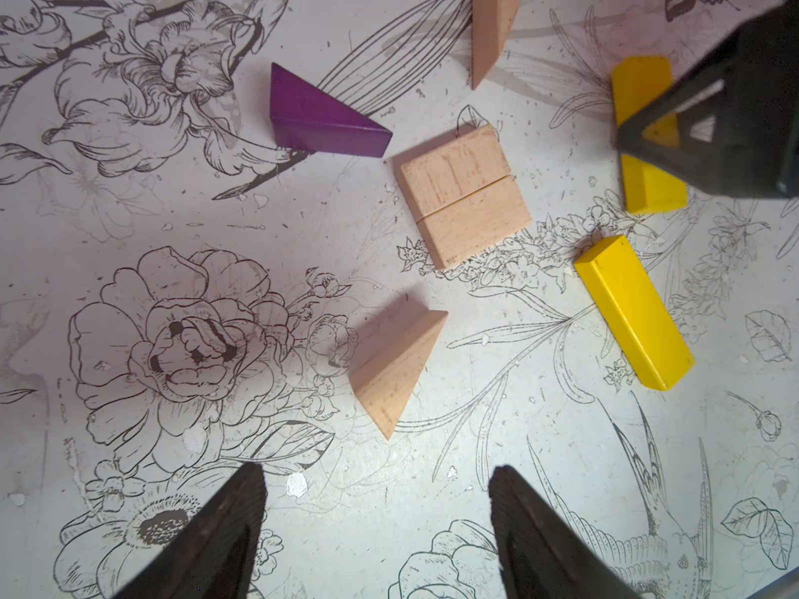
The short yellow bar located at (610, 269) appears at a camera distance of 20 cm.
The estimate for the length of the short yellow bar located at (610, 269) is 9 cm.
